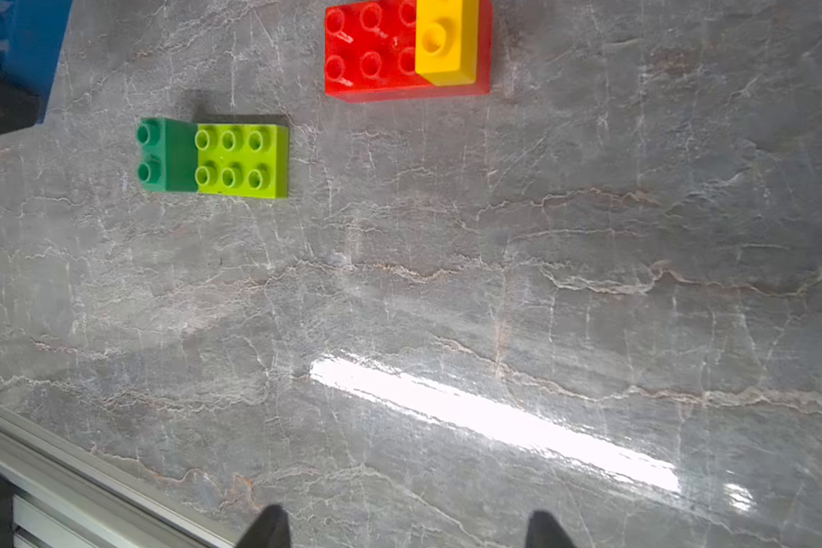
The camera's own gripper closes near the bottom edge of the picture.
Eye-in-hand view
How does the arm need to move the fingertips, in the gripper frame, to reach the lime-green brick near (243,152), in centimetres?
left: 8 cm, up: 3 cm and forward: 16 cm
